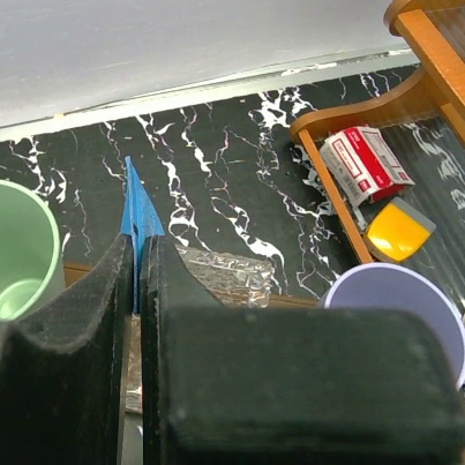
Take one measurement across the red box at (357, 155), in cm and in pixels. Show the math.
Real span ≈ 7.2 cm
Edge pixels: (342, 130), (384, 197)
Apparent span = sqrt((384 - 342)^2 + (197 - 130)^2) = 79 px
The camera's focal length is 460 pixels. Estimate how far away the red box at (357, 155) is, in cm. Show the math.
Distance = focal length * real span / apparent span = 460 * 7.2 / 79 = 41.9 cm
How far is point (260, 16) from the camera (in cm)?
47.3
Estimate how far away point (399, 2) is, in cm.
32.9
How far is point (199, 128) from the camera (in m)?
0.471
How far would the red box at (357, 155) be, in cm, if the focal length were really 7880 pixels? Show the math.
Distance = focal length * real span / apparent span = 7880 * 7.2 / 79 = 718.2 cm
